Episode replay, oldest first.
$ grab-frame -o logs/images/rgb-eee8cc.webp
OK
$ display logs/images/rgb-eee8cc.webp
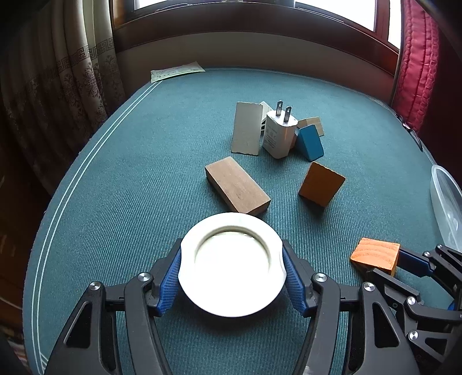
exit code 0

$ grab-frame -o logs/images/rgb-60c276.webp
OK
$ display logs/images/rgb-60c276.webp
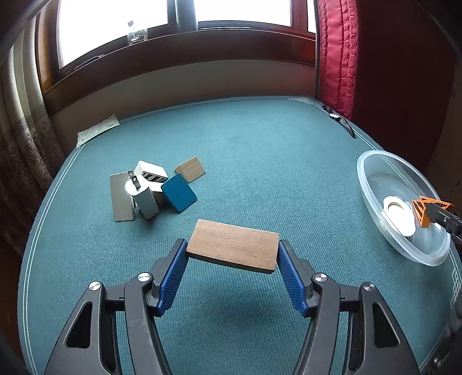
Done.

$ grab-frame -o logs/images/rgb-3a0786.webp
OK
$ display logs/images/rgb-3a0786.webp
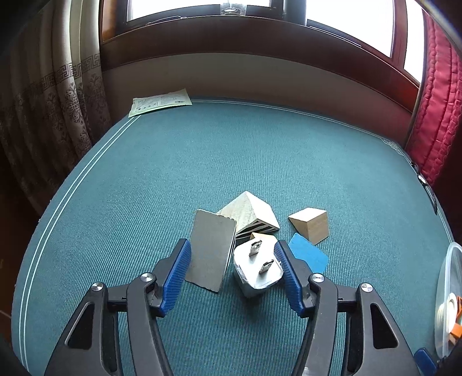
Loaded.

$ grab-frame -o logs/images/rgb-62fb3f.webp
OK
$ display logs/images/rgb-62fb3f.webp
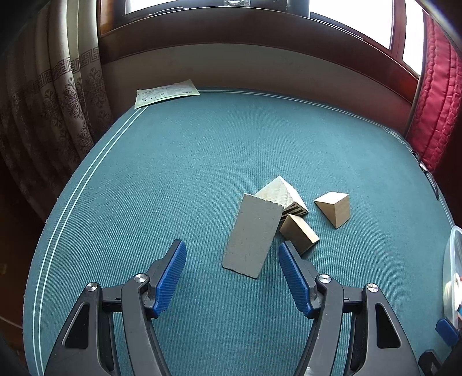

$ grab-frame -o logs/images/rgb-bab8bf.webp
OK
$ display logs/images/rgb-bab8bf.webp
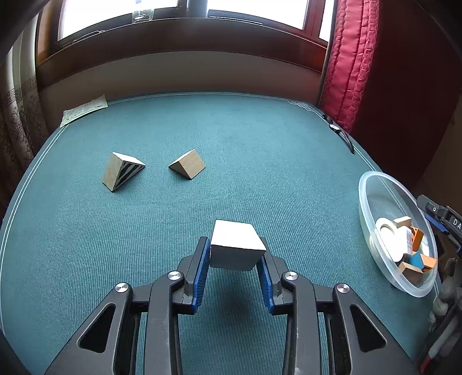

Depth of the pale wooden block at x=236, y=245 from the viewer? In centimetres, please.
approximately 9.5 cm

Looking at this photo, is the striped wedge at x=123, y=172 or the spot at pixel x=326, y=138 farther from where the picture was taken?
the spot at pixel x=326, y=138

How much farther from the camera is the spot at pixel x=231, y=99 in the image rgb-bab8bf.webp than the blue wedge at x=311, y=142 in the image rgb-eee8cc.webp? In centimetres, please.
22.7 cm

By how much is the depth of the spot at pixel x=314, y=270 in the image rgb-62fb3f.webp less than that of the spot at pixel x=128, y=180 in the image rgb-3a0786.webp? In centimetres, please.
11.2 cm

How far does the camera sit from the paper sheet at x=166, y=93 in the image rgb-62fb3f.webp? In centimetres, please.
approximately 33.5 cm

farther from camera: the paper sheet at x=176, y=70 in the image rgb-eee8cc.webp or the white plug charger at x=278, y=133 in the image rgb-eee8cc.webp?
the paper sheet

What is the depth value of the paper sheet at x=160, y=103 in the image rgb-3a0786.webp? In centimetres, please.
approximately 34.6 cm

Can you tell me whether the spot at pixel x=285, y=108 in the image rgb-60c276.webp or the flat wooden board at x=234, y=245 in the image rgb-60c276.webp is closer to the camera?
the flat wooden board at x=234, y=245 in the image rgb-60c276.webp

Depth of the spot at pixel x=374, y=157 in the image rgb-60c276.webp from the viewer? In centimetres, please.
approximately 23.1 cm

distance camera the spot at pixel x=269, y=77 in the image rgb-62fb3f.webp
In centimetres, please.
approximately 38.4 cm

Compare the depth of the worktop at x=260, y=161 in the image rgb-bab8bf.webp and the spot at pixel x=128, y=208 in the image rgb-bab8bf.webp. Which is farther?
the worktop at x=260, y=161 in the image rgb-bab8bf.webp

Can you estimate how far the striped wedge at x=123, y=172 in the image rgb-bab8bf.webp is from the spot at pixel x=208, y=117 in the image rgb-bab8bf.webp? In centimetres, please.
approximately 20.7 cm

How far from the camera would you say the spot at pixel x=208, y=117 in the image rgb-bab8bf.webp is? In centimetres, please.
approximately 32.5 cm

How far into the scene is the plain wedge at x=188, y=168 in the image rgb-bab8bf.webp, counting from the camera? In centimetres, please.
approximately 20.7 cm

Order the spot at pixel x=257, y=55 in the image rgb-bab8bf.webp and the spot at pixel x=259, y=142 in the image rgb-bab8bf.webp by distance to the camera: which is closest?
the spot at pixel x=259, y=142 in the image rgb-bab8bf.webp

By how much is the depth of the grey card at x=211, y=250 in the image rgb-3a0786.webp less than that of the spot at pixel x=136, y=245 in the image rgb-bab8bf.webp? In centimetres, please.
2.6 cm

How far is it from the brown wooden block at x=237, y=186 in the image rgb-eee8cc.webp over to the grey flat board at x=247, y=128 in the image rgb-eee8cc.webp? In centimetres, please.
approximately 7.6 cm

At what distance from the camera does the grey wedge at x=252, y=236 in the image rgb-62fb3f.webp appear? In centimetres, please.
approximately 12.2 cm

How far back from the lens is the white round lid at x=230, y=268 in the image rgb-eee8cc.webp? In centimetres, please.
approximately 10.0 cm

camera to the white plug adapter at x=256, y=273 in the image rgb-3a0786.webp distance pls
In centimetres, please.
approximately 9.4 cm

